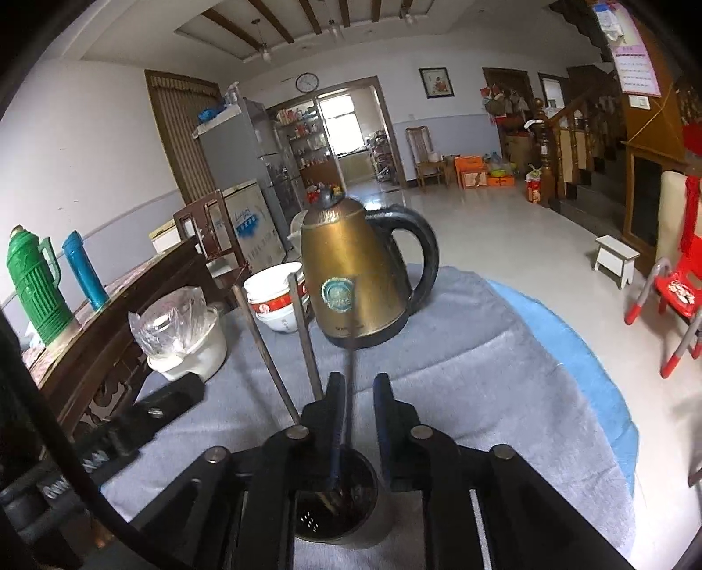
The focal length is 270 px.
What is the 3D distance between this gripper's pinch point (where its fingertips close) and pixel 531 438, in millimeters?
229

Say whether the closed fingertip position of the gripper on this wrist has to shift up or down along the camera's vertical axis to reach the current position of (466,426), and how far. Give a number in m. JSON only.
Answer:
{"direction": "down", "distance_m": 0.094}

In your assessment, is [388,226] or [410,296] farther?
[410,296]

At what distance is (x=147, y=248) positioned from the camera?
1500 millimetres

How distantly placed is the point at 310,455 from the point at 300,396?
1.035ft

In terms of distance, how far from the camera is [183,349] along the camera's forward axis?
0.386 m

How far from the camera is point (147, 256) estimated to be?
1.497 metres

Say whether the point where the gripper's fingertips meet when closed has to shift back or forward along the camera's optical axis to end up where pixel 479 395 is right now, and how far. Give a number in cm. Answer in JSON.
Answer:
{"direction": "forward", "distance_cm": 15.8}

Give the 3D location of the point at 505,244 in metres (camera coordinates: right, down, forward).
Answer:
(1.151, -0.493, 1.805)

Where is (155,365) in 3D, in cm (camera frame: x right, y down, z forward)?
(-36.5, 10.3, 38.6)

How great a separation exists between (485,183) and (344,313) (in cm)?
399.5

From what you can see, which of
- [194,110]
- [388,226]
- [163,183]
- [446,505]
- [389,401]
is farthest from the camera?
[194,110]

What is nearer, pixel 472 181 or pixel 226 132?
pixel 226 132

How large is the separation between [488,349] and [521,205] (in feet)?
9.587

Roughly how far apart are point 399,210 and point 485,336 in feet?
0.716

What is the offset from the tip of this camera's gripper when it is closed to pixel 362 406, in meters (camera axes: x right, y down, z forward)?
(0.008, 0.087, 0.197)

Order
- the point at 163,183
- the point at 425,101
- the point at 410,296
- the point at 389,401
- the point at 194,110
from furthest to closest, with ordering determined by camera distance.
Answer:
the point at 425,101 → the point at 194,110 → the point at 163,183 → the point at 410,296 → the point at 389,401

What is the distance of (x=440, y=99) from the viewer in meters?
3.189

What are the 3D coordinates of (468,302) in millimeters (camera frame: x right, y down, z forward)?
(193, -11, 432)

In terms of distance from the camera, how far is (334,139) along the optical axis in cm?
395.8

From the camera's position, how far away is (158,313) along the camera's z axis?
0.382 m

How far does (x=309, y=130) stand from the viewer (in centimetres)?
368.9

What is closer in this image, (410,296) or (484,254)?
(410,296)

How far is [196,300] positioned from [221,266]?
1211mm

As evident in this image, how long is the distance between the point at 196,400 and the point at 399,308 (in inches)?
12.74

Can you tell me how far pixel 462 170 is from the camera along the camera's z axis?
3356 mm

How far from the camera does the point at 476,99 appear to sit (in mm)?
3101
